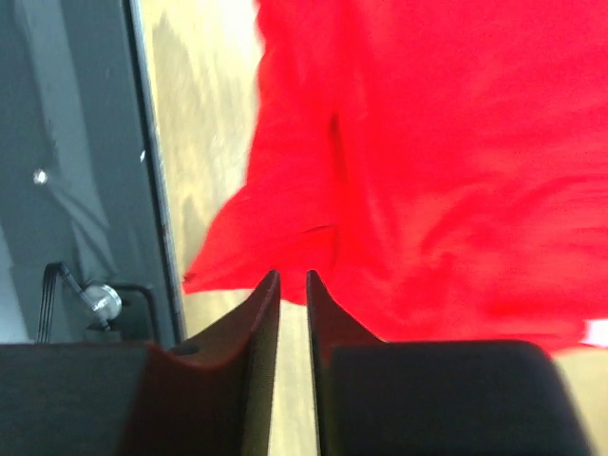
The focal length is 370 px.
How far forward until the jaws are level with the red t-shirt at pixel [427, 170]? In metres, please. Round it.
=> Approximately 0.09 m.
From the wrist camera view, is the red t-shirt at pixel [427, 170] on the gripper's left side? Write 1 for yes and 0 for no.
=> 0
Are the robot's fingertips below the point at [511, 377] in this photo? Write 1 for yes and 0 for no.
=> 0.
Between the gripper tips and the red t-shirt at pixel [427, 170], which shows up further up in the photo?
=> The red t-shirt at pixel [427, 170].
